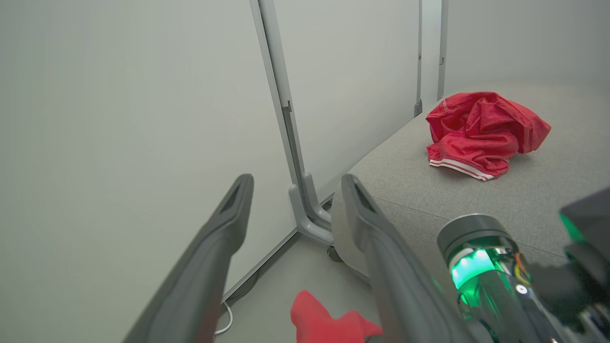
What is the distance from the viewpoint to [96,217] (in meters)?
0.41

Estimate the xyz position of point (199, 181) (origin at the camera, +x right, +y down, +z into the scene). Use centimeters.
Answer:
(-24.1, 3.8, 53.8)

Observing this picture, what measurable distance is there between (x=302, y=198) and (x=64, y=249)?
0.61m

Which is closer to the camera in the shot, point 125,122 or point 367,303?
point 125,122

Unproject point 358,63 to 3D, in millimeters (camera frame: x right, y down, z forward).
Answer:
(217, -407, 934)

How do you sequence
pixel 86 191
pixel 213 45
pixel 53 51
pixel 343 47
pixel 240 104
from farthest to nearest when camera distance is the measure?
1. pixel 343 47
2. pixel 240 104
3. pixel 213 45
4. pixel 86 191
5. pixel 53 51

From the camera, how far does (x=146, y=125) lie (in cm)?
44.2

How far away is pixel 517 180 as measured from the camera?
0.39 meters

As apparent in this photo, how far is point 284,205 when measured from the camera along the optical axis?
2.503 feet

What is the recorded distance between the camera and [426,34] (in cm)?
129.5

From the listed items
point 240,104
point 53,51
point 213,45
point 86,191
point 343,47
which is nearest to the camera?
point 53,51

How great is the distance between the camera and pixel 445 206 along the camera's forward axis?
0.40m

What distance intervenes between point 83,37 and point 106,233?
0.34 meters

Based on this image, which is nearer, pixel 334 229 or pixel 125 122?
pixel 125 122

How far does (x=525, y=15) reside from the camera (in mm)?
884

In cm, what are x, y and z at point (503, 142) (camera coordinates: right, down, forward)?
(35.6, -4.0, 40.4)

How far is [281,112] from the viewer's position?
0.69 metres

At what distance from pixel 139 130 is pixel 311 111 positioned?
502 millimetres

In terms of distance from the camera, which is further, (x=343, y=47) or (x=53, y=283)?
(x=343, y=47)

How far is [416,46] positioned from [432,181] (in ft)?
3.90

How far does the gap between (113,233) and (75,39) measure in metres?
0.34

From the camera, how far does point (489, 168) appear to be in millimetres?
411

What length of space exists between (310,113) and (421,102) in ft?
3.48
